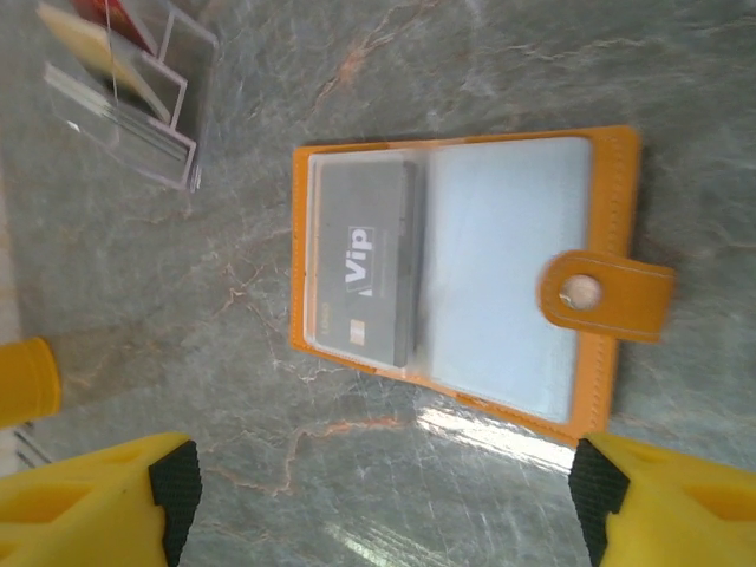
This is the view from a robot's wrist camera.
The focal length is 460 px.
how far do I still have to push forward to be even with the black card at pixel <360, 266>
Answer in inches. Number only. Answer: 4.7
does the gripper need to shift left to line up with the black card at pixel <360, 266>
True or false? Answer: true
